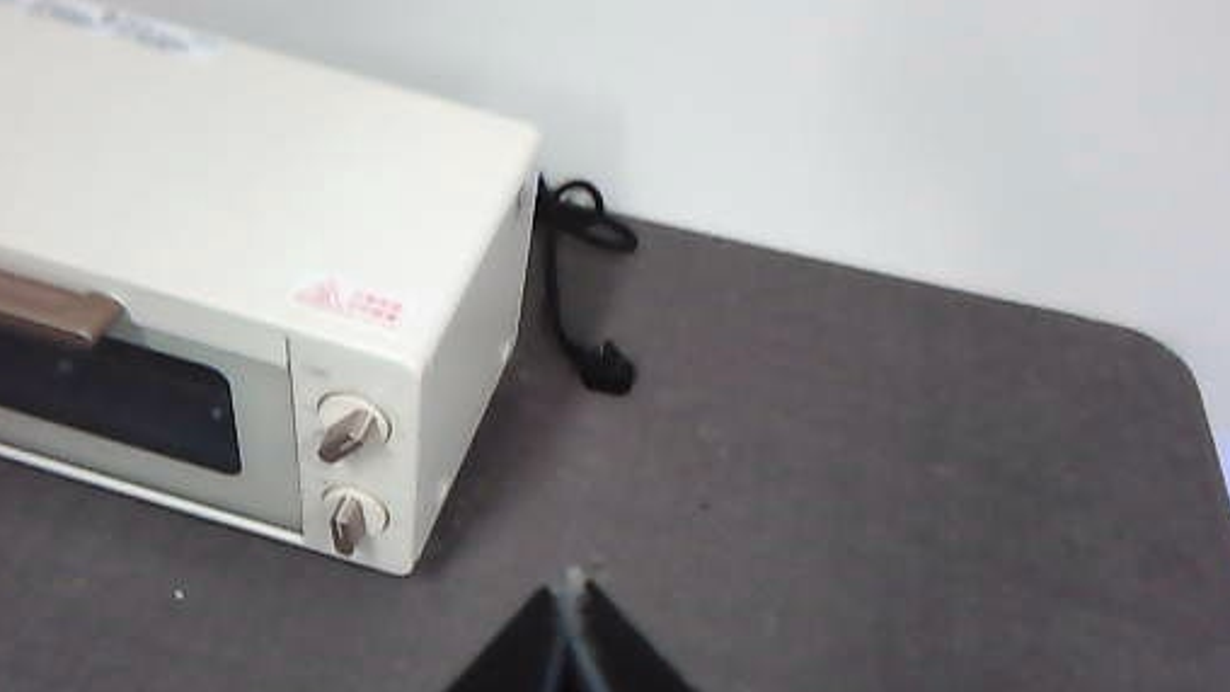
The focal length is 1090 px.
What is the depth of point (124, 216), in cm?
52.1
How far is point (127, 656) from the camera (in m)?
0.59
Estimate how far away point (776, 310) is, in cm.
87.2
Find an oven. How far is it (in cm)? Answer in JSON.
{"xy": [148, 235], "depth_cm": 51.6}
